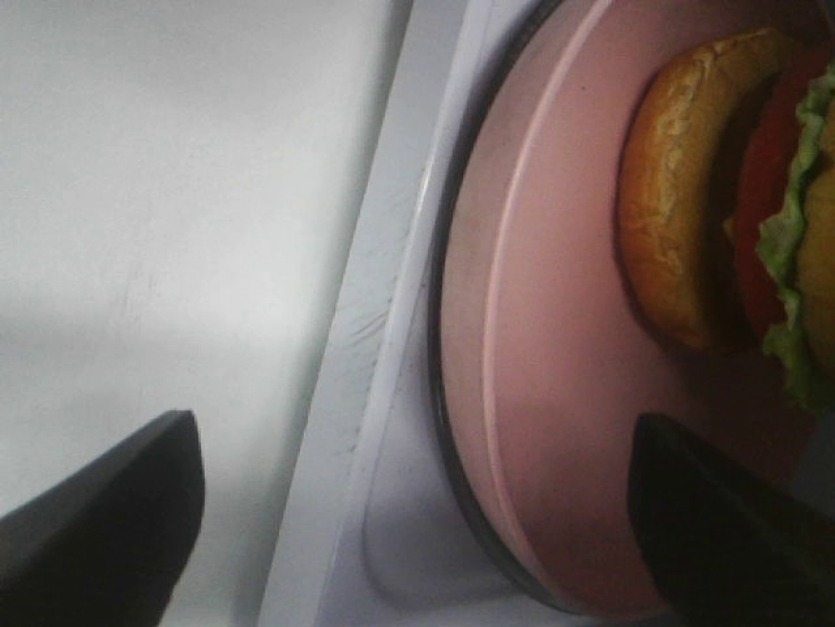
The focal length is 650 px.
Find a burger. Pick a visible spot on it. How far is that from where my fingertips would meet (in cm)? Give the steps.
Where the fingertips would meet: pixel (419, 457), depth ≈ 12.0 cm
Burger: pixel (726, 182), depth ≈ 21.0 cm
Forward = object depth - fingertip depth = 21.0 - 12.0 = 9.0 cm
Right of the fingertips ≈ 9.8 cm
Down from the fingertips ≈ -6.5 cm
Total distance = sqrt(forward^2 + right^2 + down^2) = sqrt(9.0^2 + 9.8^2 + (-6.5)^2) = 14.8 cm
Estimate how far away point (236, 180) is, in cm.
19.0
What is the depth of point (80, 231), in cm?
16.7
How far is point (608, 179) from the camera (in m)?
0.215
